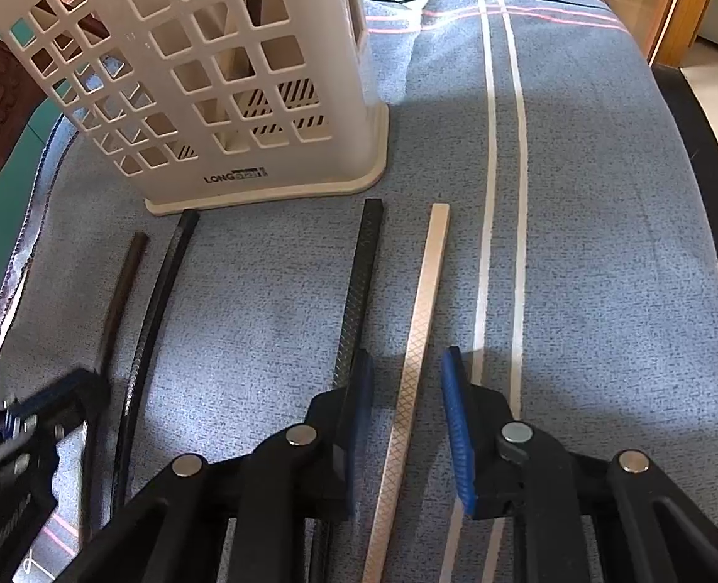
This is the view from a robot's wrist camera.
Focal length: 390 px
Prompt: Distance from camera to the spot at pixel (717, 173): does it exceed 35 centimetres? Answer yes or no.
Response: Yes.

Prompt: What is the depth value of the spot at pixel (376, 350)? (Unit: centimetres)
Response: 14 centimetres.

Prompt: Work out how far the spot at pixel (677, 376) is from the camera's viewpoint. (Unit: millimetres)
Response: 97 millimetres.

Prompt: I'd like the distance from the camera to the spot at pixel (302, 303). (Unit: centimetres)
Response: 15 centimetres.

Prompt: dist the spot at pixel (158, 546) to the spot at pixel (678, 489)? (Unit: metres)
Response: 0.10 metres.

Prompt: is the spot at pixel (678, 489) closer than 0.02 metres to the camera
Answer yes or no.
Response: No.

